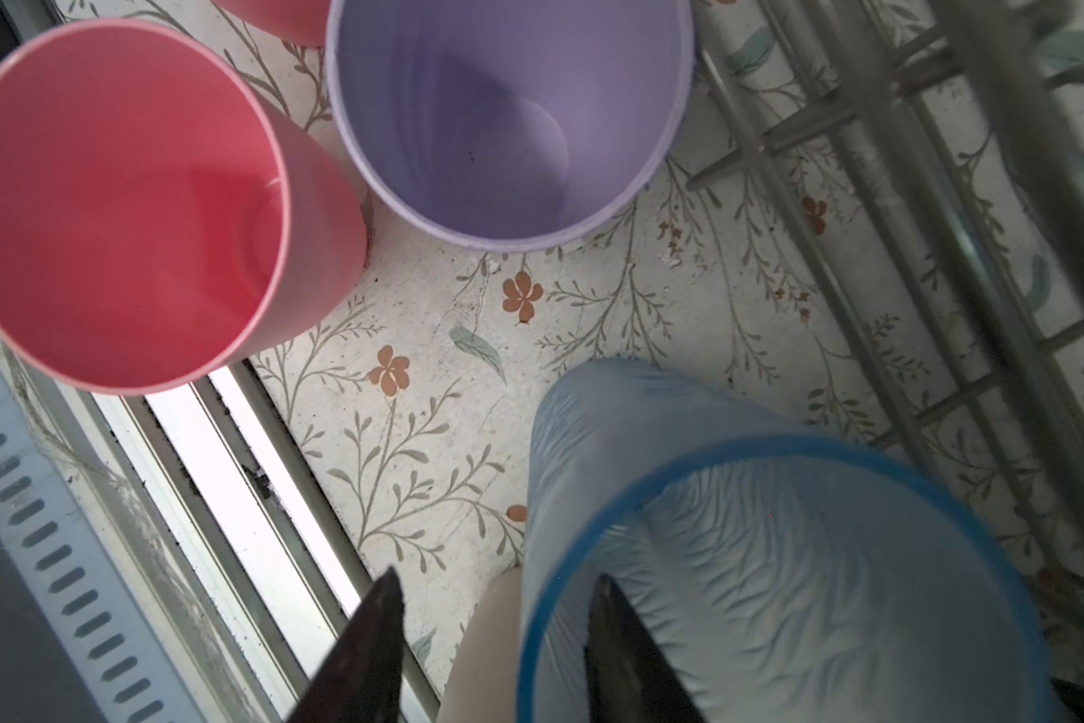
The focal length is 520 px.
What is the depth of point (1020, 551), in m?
0.215
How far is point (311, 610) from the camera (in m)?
0.227
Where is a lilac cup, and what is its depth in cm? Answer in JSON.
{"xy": [519, 156], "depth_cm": 21.2}
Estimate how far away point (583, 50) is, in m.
0.155
